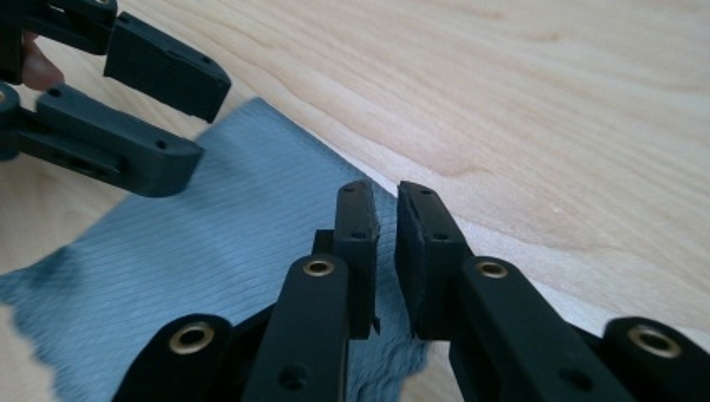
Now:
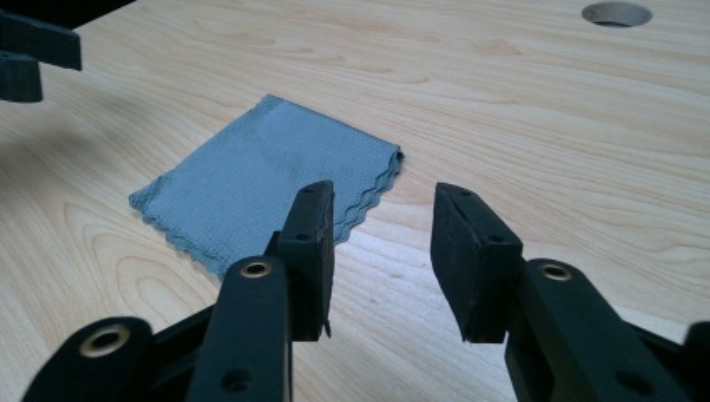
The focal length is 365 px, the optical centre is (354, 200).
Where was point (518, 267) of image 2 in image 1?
on the gripper
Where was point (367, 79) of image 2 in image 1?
[466, 26]
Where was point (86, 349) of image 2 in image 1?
on the gripper
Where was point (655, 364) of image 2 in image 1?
on the gripper
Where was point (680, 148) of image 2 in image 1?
out of view
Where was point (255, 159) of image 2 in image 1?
[310, 140]
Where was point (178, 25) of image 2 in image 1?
out of view
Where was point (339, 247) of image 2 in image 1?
hidden
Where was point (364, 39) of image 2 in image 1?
out of view
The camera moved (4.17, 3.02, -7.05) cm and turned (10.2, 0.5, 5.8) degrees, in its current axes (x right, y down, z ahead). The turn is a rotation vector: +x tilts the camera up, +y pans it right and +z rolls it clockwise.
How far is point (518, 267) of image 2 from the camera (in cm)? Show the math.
Match in image 1: it moves with the camera, so can't triangulate
Depth by eye ≈ 6.8 cm
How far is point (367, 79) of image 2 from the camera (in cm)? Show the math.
Match in image 1: (466, 26)
Lens distortion: small
Corrected for the turn = (466, 26) rotated by (-10.2, -0.5, -5.8) degrees = (441, 91)
Shift in x = 441 - 367 = 74 px
Pixels from centre = 441 - 354 = 87 px
Depth = (focal length × move right - pixels from centre × move ahead) / shift = (365 × 4.17 - 87 × (-7.05)) / 74 = (1522.05 - (-613.35)) / 74 = 2135.4 / 74 = 28.9 cm
